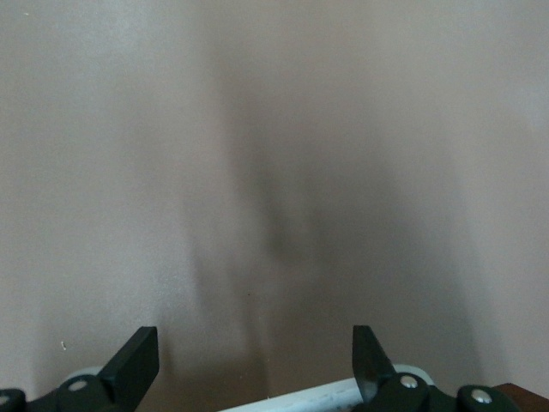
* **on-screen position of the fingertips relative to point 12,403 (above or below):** above
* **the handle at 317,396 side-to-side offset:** 3.0 cm right
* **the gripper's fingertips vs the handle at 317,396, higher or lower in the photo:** higher
